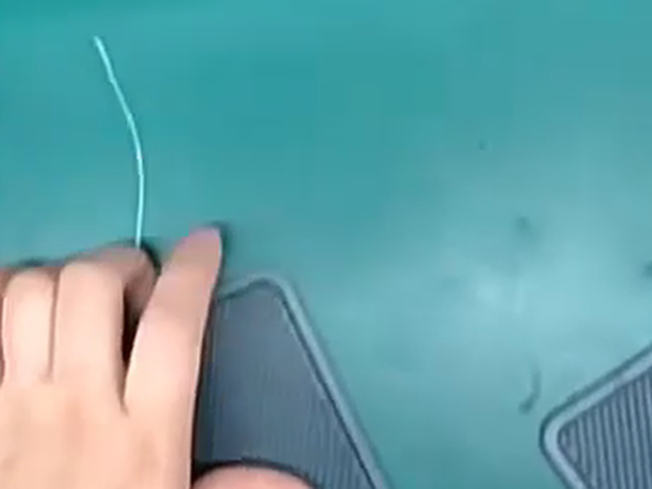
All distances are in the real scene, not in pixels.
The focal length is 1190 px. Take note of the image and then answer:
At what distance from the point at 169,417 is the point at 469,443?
172 mm

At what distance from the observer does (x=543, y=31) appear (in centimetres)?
48.3

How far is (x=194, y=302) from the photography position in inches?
13.82

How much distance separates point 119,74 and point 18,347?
13.5cm

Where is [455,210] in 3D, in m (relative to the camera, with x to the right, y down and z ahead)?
(0.050, -0.014, 0.492)

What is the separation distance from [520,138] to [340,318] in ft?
0.330

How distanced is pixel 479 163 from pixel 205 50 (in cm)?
11.9

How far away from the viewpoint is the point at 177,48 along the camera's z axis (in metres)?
0.451

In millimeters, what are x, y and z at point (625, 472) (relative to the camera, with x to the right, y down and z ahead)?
(92, 71, 401)

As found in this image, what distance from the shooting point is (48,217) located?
431mm

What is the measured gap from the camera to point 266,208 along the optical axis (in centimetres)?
47.7

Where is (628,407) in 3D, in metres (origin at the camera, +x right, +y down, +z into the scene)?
(0.093, 0.051, 0.401)

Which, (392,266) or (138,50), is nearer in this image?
(138,50)

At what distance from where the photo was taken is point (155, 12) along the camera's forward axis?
0.443m

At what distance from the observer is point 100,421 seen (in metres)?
0.337

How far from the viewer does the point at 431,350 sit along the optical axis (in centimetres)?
48.9

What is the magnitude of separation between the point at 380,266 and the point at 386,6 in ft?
0.339

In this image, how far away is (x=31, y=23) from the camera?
1.360ft

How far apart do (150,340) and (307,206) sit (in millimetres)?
151
